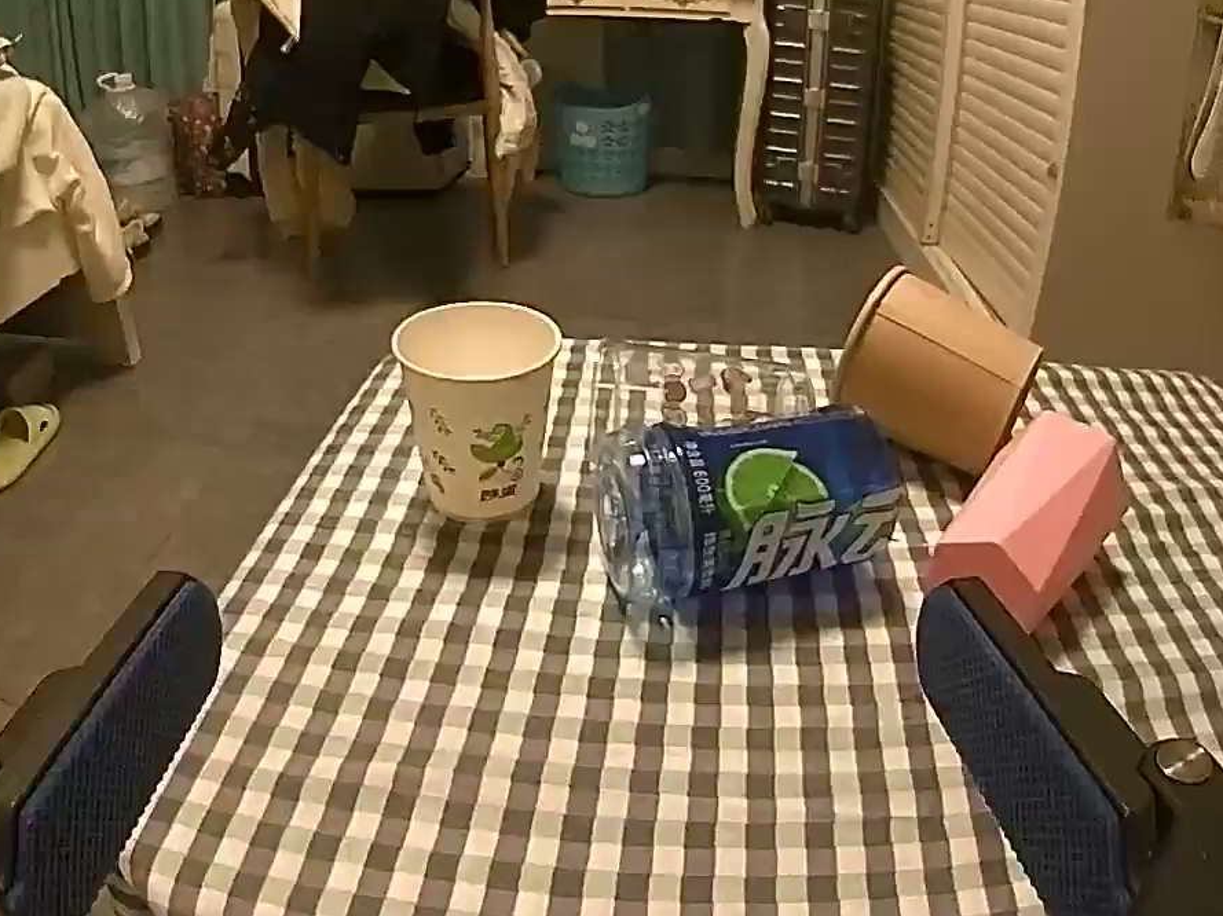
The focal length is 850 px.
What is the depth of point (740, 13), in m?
2.045
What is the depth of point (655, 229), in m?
2.246
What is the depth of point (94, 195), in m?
1.316
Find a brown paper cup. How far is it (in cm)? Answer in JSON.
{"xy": [930, 370], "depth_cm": 36.6}
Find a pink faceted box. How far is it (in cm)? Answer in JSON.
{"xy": [1046, 501], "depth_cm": 28.0}
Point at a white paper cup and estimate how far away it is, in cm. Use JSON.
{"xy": [487, 444], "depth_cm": 34.2}
